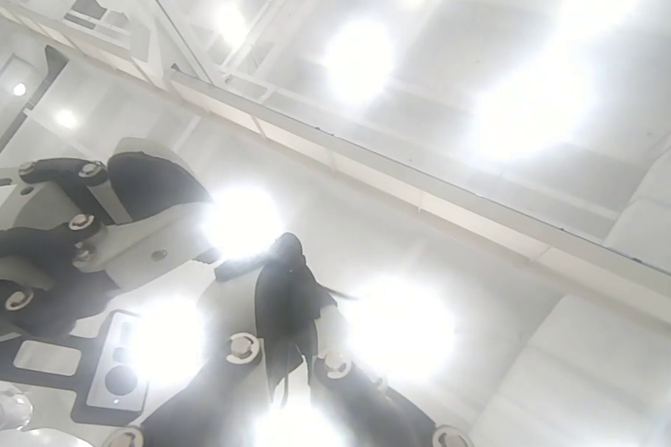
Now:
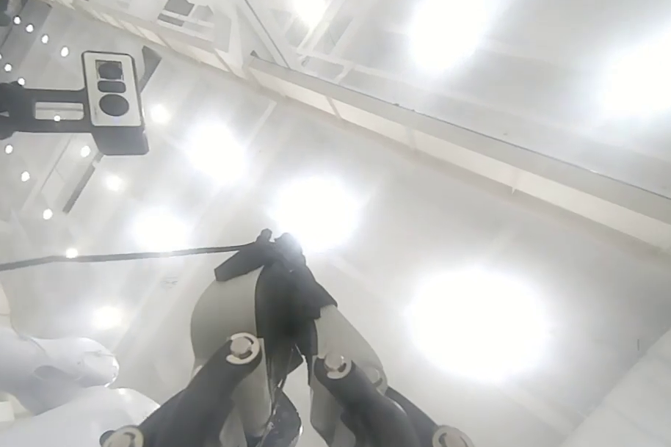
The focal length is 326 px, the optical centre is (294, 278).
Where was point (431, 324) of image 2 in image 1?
[357, 332]
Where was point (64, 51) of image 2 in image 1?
out of view
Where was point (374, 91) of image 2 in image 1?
[297, 114]
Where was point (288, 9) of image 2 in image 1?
[210, 28]
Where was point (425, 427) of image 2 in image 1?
on the gripper
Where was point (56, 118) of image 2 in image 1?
moved
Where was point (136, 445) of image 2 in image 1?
on the gripper
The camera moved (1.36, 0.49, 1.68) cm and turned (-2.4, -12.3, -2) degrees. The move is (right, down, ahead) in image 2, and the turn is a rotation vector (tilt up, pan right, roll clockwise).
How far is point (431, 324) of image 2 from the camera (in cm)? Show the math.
In image 1: (357, 332)
Lens distortion: small
Corrected for the turn = (357, 332) rotated by (2.4, 12.3, 2) degrees = (431, 325)
Parallax in y = 325 - 324 = 1 px, too small to triangulate
Depth ≈ 234.7 cm
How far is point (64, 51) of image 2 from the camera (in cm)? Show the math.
In image 1: out of view, so can't triangulate
Depth ≈ 580.9 cm
